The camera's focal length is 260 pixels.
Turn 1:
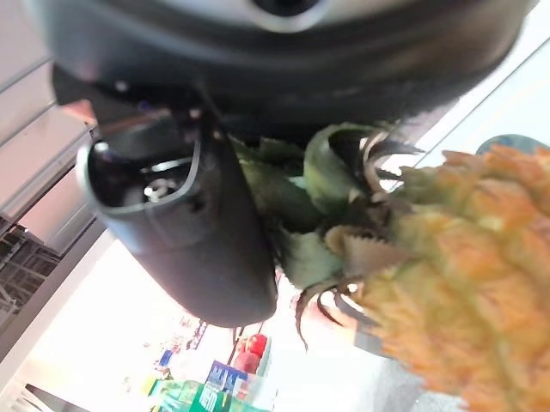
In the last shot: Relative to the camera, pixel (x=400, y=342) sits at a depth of 7.4 centimetres.
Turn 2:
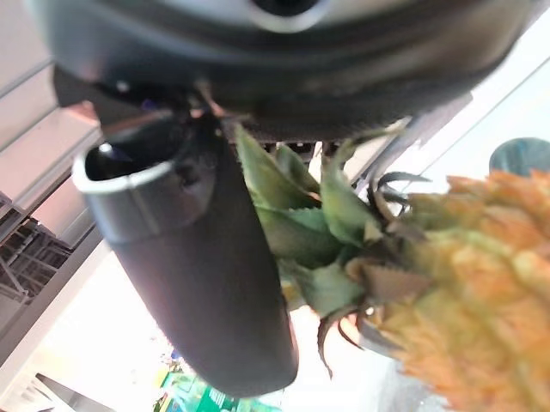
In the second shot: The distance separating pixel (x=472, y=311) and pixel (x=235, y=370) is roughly 7.1 centimetres.
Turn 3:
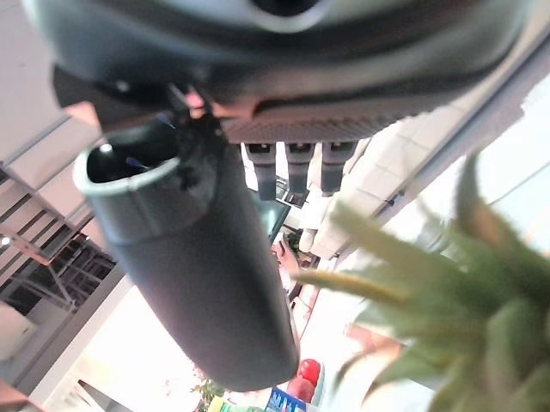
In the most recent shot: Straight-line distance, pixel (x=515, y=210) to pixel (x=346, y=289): 25.3 centimetres.
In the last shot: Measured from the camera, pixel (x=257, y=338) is 8.8 centimetres away.
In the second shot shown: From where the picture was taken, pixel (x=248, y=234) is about 6.7 centimetres away.
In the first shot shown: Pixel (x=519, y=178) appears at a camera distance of 6.8 centimetres.
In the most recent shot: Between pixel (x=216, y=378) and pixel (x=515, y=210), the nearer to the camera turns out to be pixel (x=216, y=378).
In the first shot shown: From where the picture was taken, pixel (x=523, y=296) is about 5.5 centimetres away.
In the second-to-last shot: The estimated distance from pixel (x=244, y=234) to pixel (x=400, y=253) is 4.6 centimetres.
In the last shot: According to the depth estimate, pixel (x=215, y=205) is 6.0 centimetres from the camera.
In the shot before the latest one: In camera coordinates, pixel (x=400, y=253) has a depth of 7.5 centimetres.
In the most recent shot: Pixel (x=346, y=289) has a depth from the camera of 14.3 centimetres.
